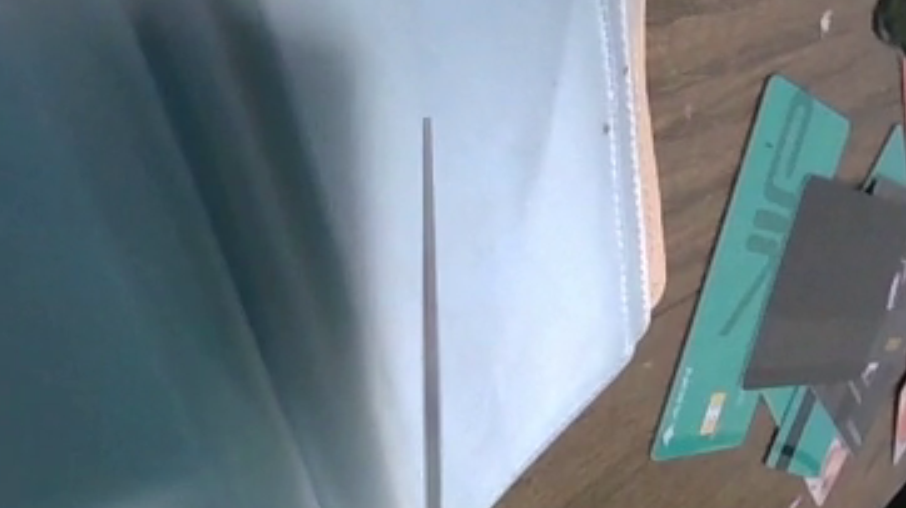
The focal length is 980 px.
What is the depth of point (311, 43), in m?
0.094
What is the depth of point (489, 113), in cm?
11.7
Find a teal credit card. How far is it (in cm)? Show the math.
Position in the image: (797, 141)
Opposite edges: (697, 453), (812, 96)
Apparent span = sqrt((812 - 697)^2 + (453 - 96)^2) = 375 px
Actual span: about 8.6 cm
Distance from the camera = focal length * actual span / apparent span = 980 * 8.6 / 375 = 22.5 cm
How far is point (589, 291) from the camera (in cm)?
14.9
